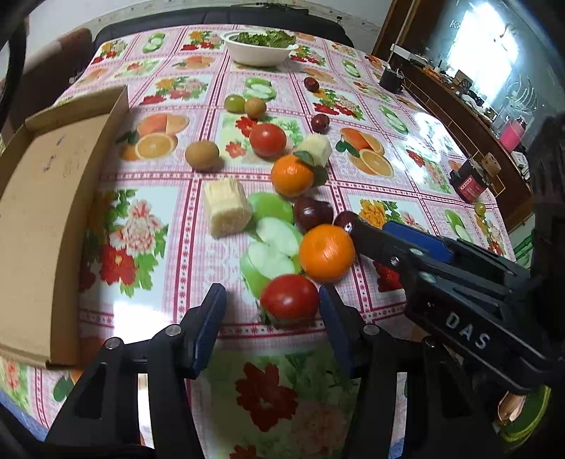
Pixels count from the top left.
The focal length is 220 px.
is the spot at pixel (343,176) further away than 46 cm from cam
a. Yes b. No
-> b. No
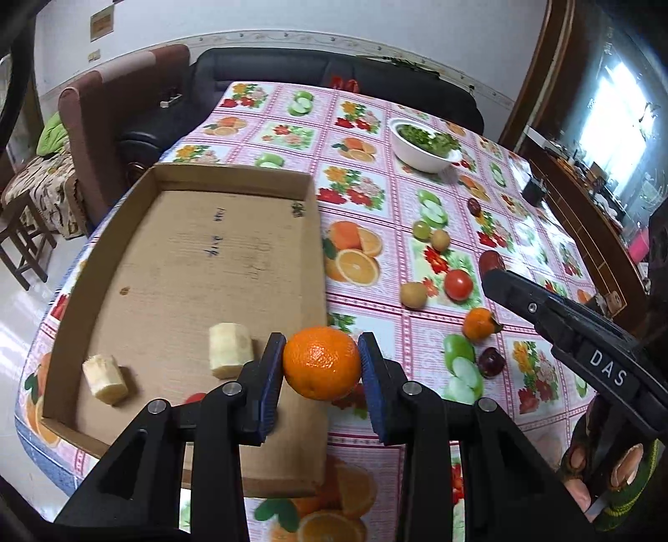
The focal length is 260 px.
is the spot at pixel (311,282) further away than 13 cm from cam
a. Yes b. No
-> a. Yes
